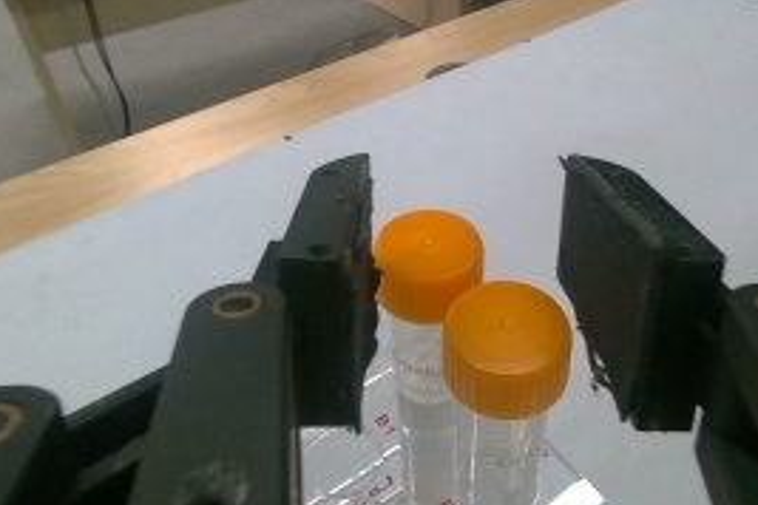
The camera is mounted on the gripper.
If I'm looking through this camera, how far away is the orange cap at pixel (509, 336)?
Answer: 3.8 inches
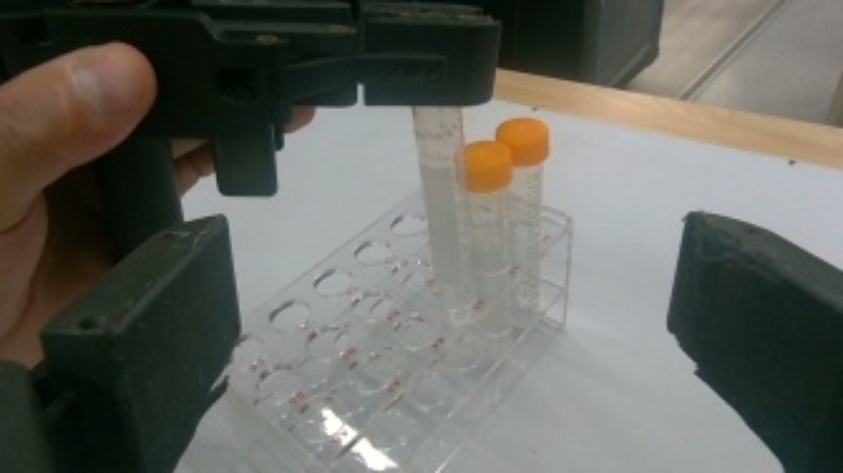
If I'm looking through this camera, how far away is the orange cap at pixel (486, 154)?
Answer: 7.9 inches
